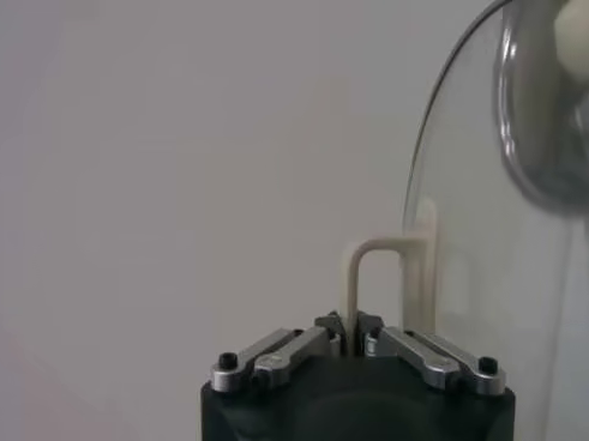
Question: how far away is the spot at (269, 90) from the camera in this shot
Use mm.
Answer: 566 millimetres

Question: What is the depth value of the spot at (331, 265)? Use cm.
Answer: 56.8 centimetres

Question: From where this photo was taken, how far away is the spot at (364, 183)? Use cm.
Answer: 55.7 centimetres

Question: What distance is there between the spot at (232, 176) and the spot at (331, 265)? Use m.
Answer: 0.192 metres

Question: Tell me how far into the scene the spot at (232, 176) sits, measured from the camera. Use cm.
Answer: 58.1 centimetres

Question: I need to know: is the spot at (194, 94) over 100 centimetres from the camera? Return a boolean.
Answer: false

